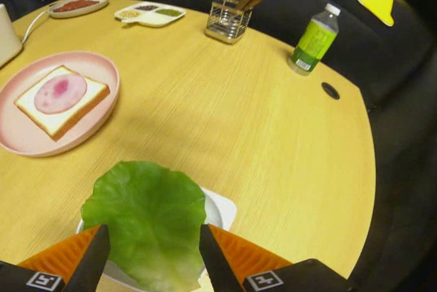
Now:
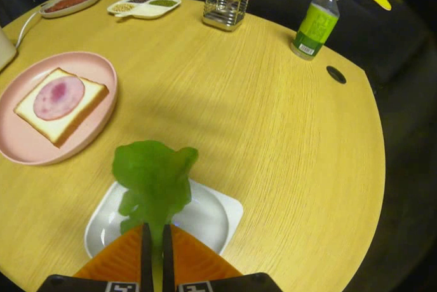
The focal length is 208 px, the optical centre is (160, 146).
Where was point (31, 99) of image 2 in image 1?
[33, 93]
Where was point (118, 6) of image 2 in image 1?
[125, 12]
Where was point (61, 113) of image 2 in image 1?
[62, 108]
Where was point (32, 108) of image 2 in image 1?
[32, 101]
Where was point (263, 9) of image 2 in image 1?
[263, 24]
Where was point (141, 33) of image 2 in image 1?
[145, 40]
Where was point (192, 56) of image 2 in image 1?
[193, 65]
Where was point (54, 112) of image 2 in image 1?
[55, 107]
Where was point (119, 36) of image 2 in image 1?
[124, 41]
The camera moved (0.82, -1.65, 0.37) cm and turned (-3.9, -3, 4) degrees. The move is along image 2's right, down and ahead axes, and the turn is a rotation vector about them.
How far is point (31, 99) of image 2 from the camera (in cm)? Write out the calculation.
Match in image 1: (33, 93)
Lens distortion: too large to triangulate
Depth by eye: about 25.5 cm
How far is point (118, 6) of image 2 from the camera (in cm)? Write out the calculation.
Match in image 1: (125, 12)
Lens distortion: too large to triangulate
Depth by eye: about 40.1 cm
